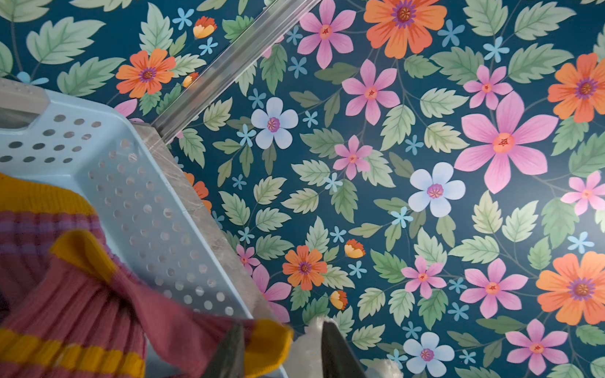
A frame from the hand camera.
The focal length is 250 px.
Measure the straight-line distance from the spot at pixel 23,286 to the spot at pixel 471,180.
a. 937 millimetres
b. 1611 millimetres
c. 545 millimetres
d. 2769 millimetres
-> c
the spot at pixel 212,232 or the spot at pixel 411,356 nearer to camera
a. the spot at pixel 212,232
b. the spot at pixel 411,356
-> a
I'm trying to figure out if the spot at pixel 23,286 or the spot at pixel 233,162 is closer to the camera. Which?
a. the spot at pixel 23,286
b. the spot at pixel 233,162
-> a
